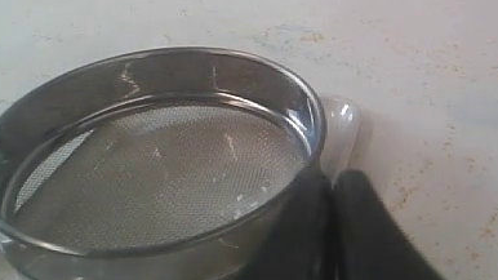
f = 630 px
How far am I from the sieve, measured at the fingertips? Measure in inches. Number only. 13.1
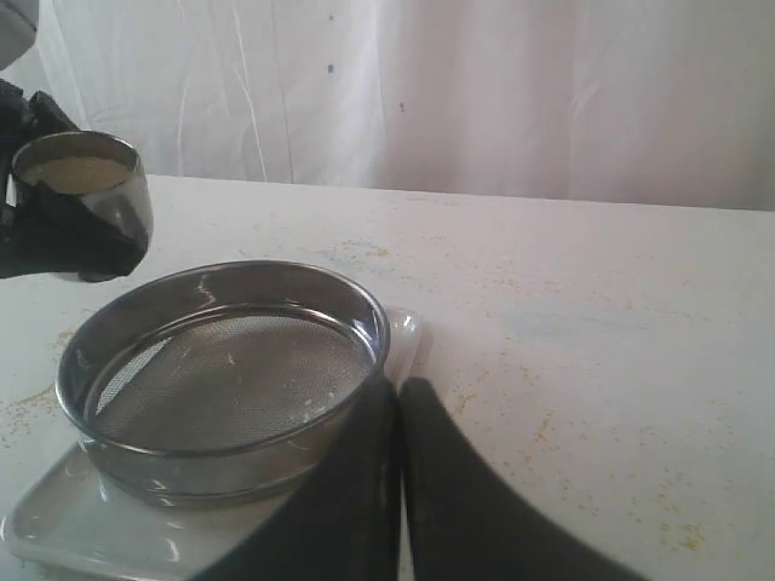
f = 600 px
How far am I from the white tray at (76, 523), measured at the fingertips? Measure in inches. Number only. 11.4
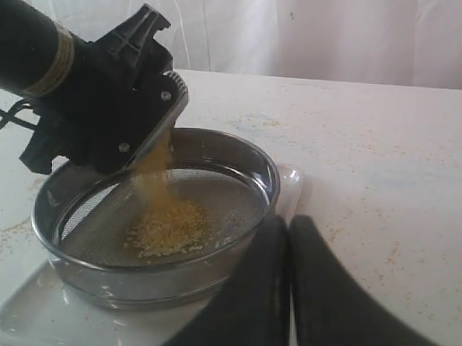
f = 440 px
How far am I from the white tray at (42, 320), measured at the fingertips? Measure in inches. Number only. 11.5
